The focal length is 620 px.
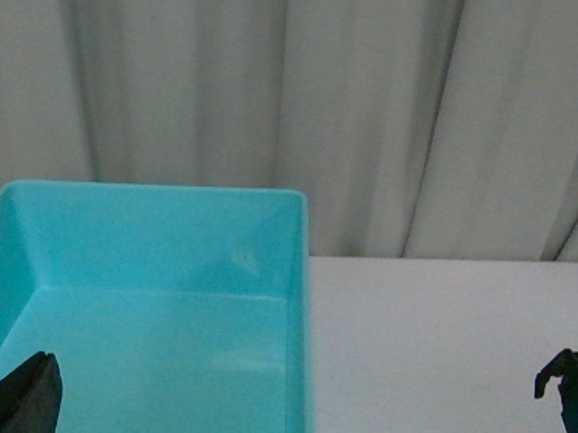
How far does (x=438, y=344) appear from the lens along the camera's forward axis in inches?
19.52

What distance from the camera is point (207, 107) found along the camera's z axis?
1.641 ft

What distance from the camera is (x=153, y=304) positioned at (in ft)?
1.668

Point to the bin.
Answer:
[301,313]

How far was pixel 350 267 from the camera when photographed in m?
0.579

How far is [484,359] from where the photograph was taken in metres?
0.484

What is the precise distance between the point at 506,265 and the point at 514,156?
119mm

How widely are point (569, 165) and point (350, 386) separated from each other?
0.883 feet

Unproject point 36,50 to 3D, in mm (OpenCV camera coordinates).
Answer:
(-193, -127, 456)

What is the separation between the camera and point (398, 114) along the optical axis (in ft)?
1.686

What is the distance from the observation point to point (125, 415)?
407 millimetres

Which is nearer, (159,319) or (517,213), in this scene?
(159,319)

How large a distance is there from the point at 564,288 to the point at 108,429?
414mm

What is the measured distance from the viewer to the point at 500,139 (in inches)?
20.52

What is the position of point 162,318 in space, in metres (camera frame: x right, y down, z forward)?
(-0.103, 0.083, 0.494)

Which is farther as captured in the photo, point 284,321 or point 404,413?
point 284,321

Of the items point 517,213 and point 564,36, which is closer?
point 564,36

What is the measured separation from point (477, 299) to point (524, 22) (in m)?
0.231
